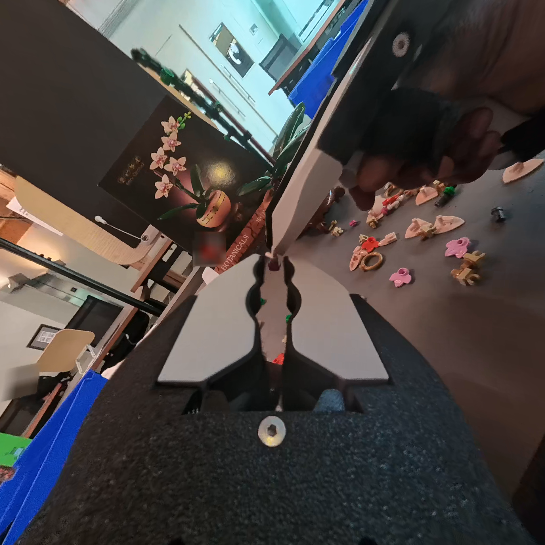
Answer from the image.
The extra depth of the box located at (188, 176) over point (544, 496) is 28 centimetres.
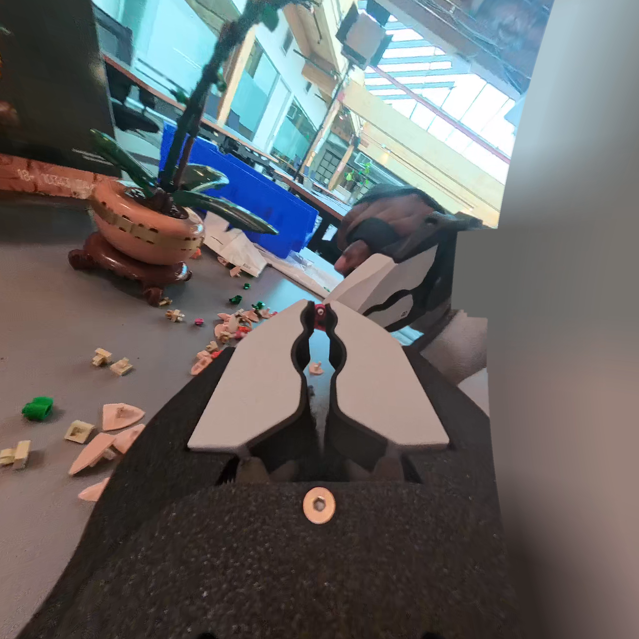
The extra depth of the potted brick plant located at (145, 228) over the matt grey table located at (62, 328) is 3 centimetres.
